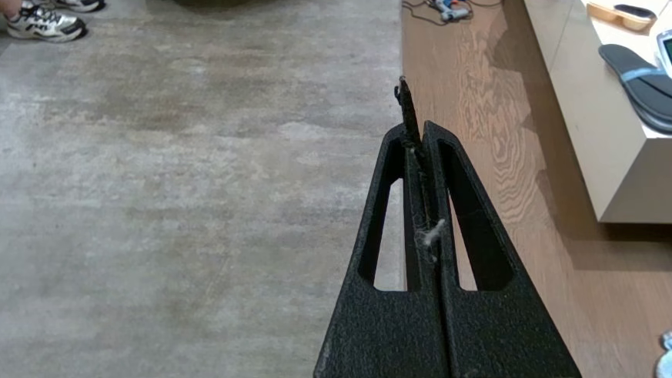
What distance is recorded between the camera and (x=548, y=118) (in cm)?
156.2

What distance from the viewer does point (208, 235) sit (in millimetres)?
1342

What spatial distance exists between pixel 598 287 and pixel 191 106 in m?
1.313

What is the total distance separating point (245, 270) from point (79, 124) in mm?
796

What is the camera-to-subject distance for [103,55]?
185.3 centimetres

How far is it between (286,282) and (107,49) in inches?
47.83

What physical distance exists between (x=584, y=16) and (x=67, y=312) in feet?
4.846

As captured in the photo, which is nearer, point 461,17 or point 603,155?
point 603,155

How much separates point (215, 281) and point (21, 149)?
0.801 meters

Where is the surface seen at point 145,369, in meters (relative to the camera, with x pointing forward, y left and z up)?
(1.135, 0.410, -0.389)

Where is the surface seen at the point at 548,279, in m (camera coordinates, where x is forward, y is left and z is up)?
(1.204, -0.525, -0.223)

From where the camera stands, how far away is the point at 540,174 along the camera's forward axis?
55.86 inches

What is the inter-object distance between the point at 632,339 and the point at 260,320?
2.791 ft

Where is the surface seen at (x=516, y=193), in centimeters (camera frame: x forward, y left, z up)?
(137.8, -51.2, -1.4)

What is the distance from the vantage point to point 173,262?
1294mm

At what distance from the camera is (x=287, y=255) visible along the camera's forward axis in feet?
4.225

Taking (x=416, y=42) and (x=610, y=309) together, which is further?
(x=416, y=42)

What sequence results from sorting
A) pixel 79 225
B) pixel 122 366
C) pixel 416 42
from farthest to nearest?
pixel 416 42
pixel 79 225
pixel 122 366

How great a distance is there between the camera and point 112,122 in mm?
1626

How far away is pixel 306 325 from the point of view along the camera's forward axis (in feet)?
3.834

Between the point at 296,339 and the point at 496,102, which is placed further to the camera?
the point at 496,102

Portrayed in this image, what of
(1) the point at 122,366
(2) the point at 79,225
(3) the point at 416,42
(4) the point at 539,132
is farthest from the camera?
(3) the point at 416,42

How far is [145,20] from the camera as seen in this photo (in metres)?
1.990
